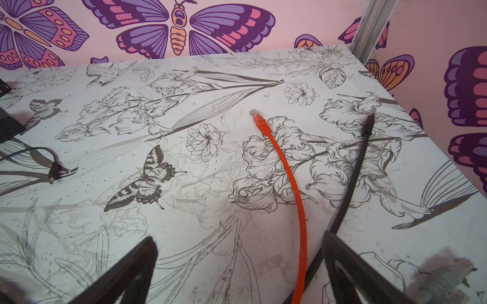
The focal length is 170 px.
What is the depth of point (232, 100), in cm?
28.8
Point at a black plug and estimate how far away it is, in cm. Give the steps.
Pixel: (53, 171)
Endpoints: (52, 183), (54, 161)
Size in the image = √((54 - 52)² + (183 - 161)²) = 22 px
True size ≈ 2.9 cm
Distance from the camera = focal length × true size / size in the image = 170 × 2.9 / 22 = 22.4 cm
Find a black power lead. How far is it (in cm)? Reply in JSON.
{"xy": [369, 122], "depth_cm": 23.3}
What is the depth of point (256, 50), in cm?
39.3
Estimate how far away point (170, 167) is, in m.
0.216
